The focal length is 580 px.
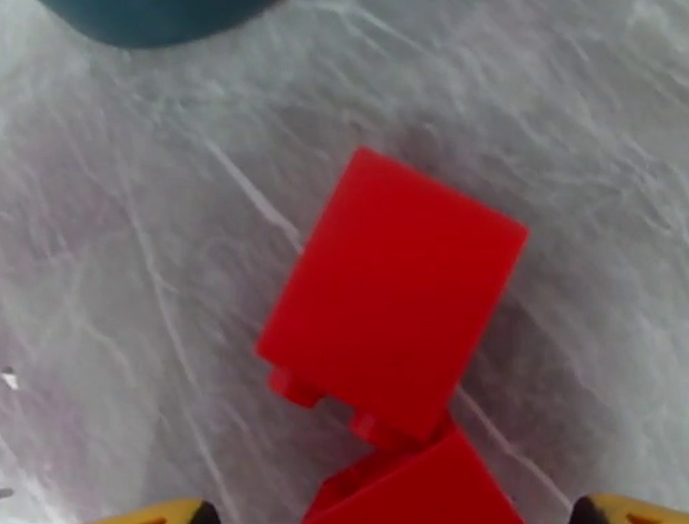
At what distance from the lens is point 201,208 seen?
0.423ft

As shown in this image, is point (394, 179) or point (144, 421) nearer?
point (394, 179)

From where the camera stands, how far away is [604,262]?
4.68 inches

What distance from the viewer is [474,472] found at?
3.41 inches

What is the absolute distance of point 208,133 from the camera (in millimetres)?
131

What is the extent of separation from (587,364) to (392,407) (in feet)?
0.174

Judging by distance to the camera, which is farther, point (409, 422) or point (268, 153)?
point (268, 153)

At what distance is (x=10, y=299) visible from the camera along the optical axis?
0.131 metres

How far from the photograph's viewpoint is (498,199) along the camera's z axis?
123 mm

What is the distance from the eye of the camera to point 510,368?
0.118 metres

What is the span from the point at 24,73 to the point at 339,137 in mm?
96

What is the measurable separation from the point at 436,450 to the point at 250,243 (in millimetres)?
62

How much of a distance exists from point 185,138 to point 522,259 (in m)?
0.082

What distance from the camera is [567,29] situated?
0.414 feet

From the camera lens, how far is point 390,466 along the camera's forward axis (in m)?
0.092

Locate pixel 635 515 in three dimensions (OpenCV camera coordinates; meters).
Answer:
(0.045, 0.040, 0.076)

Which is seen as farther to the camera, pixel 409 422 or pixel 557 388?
pixel 557 388

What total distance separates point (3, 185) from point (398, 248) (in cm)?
11.3

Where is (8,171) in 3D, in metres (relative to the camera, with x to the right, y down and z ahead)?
(-0.092, -0.023, 0.136)

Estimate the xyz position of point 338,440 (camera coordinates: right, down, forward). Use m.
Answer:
(-0.002, 0.038, 0.120)

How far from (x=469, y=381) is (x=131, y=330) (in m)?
0.076
